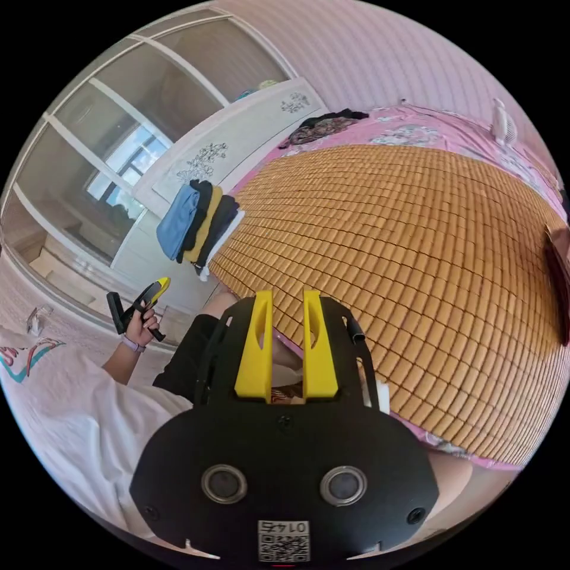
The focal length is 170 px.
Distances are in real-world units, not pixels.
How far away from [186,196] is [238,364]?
24.13 inches

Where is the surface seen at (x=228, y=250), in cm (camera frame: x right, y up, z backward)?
(-22.3, 15.6, -60.7)

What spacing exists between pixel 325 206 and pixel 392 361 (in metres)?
0.420

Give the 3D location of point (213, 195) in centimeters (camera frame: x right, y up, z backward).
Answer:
(-27.2, 35.7, -52.3)

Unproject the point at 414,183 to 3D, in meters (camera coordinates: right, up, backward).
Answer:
(0.344, 0.292, -0.313)

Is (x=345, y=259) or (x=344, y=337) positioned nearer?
(x=344, y=337)

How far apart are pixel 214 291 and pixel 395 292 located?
1.445 metres

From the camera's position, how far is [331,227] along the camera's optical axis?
0.391m

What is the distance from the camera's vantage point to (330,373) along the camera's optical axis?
0.064 metres

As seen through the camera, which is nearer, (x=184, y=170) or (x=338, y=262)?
(x=338, y=262)

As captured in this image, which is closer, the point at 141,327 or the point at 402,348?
the point at 402,348

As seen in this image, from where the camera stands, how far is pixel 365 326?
0.840 ft

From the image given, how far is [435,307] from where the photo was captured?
20.4cm

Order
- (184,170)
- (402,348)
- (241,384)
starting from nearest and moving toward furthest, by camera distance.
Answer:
(241,384), (402,348), (184,170)

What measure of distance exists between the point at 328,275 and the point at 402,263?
0.493 ft

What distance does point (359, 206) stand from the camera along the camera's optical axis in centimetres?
37.6

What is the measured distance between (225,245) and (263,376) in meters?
0.661

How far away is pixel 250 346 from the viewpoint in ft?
0.249

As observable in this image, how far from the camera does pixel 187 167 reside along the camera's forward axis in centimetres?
73.9

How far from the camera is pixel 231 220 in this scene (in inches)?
24.91

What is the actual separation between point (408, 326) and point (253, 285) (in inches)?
14.57

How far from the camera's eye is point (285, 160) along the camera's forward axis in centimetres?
79.5

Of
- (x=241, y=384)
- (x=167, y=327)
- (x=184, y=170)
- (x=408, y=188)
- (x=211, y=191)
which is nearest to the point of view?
(x=241, y=384)
